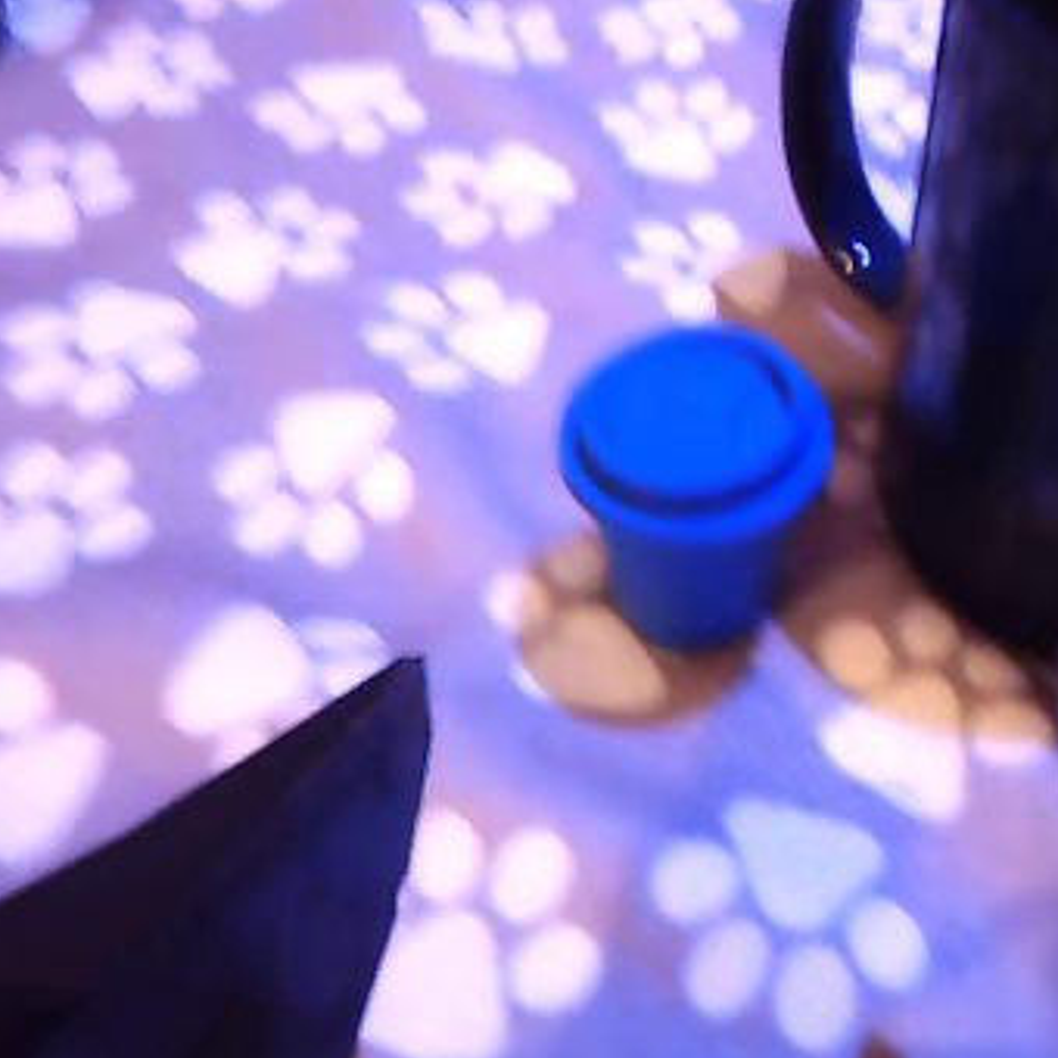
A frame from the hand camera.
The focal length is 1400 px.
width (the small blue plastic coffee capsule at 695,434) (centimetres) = 3.3
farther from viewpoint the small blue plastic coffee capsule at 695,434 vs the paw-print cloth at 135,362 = paw-print cloth
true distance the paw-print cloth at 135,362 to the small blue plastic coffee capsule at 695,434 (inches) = 4.6
